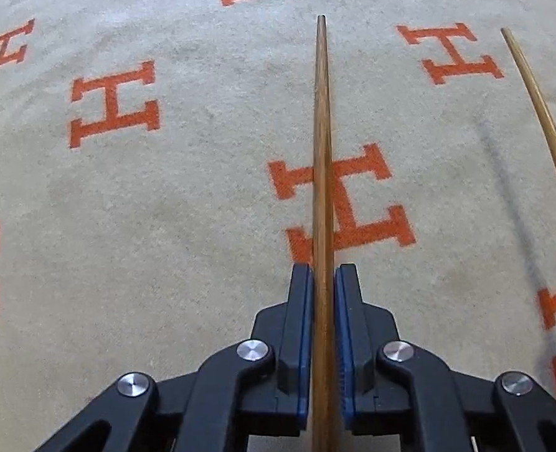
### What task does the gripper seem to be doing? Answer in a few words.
Gripping a thin wooden stick

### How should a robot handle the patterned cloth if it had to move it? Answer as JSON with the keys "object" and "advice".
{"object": "patterned cloth", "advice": "clear off anything lying on it, then pinch an edge and lift gently"}

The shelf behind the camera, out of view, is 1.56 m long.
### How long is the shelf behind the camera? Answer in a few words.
1.56 m long

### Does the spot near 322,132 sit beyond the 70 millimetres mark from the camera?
yep

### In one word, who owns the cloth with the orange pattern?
Unknown

